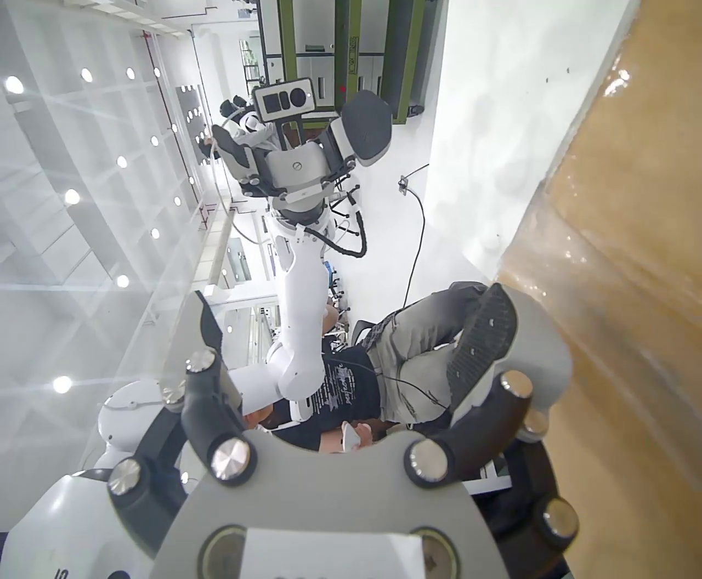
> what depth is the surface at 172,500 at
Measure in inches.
2.4 in
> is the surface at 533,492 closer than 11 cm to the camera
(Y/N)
Y
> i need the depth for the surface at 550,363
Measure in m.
0.068 m
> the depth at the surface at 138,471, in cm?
6.0 cm
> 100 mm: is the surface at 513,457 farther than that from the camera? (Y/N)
N
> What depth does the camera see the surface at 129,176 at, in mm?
4503 mm
